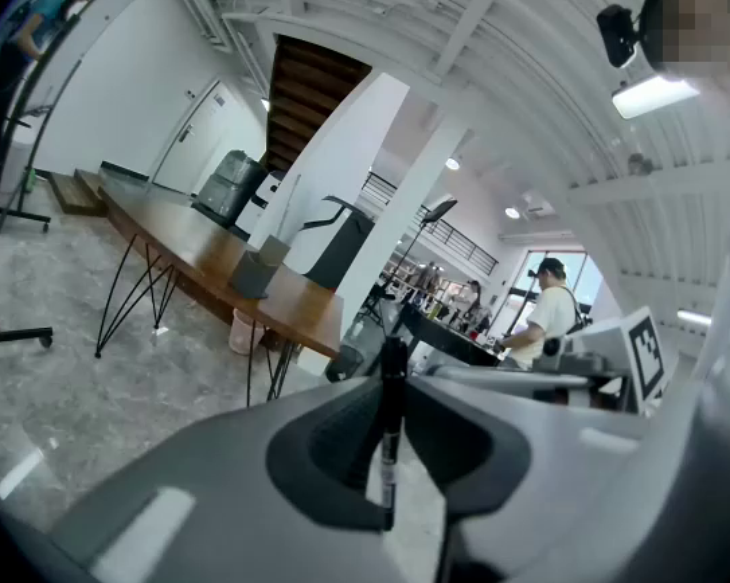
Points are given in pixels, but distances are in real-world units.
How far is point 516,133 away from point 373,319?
Around 2.51 m.

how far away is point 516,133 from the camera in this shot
Looks like 1.26 m.

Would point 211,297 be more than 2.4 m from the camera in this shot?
no

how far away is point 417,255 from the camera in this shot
Roughly 6.53 m.

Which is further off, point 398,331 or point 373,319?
Point 373,319 is further away.

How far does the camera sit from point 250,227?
2.17 m.

